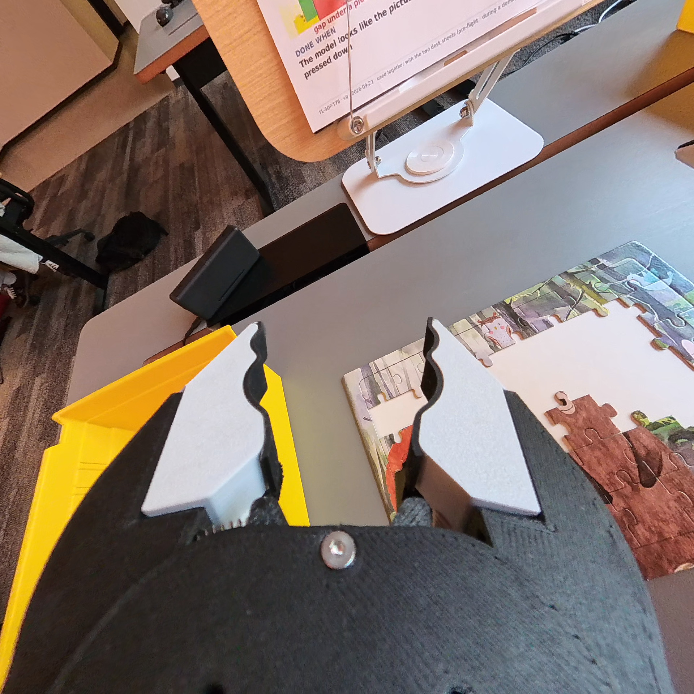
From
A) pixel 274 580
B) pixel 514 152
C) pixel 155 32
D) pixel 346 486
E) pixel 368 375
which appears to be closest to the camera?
pixel 274 580

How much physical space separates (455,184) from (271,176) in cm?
184.6

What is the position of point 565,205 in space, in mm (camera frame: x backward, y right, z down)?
(-303, 227, -147)

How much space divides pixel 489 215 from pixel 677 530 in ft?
1.005

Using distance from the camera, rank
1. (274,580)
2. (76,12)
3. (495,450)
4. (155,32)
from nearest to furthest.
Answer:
1. (274,580)
2. (495,450)
3. (155,32)
4. (76,12)

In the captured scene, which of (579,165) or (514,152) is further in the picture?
(514,152)

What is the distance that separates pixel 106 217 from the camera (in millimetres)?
2506

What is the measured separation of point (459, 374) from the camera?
9.6 cm

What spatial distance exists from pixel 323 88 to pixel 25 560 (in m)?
0.443

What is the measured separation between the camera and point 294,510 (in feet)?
0.799

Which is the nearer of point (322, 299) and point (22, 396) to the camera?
point (322, 299)

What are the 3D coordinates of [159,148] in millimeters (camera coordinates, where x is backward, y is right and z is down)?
(-2743, -1766, -1871)

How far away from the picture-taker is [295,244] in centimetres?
42.5

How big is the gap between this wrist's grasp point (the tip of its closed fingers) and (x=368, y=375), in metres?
0.157

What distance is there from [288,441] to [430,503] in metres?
0.236

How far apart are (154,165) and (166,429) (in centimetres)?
346.3

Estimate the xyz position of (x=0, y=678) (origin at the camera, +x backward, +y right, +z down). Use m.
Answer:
(-0.199, -0.237, 0.226)

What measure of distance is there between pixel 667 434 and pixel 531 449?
8.91 inches

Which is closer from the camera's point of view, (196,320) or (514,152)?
(514,152)

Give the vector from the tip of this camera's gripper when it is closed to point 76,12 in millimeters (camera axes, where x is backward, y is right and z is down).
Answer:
(-4133, -3976, -4914)

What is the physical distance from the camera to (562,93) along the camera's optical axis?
0.365m

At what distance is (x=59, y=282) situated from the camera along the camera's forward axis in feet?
7.520

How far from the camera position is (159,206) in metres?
2.239

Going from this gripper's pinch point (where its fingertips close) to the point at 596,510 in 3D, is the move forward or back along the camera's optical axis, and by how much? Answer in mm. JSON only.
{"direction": "back", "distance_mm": 93}

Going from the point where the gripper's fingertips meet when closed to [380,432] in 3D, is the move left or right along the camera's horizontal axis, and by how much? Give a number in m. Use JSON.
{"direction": "right", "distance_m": 0.032}

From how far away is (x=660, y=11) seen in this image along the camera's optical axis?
1.192ft

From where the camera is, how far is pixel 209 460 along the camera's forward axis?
6.9 centimetres
